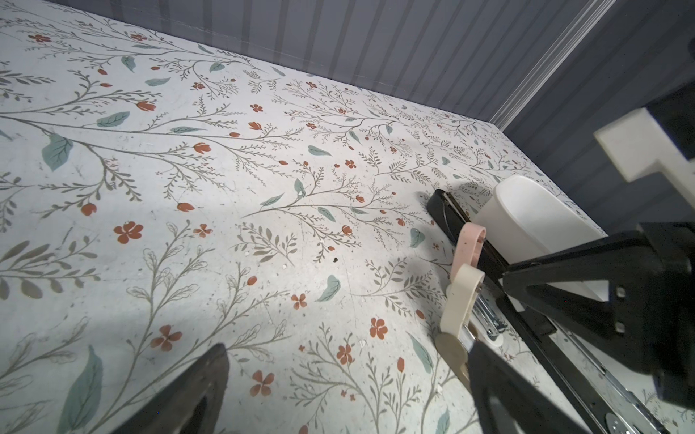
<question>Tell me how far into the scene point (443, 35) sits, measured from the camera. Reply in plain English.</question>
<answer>About 21.1 in.</answer>
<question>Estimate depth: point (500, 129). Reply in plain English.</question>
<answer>Somewhere near 31.6 in.</answer>
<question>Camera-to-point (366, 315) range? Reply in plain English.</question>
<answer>8.0 in, roughly.</answer>
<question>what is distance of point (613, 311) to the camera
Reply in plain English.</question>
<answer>Point (613, 311) sits about 5.7 in away.</answer>
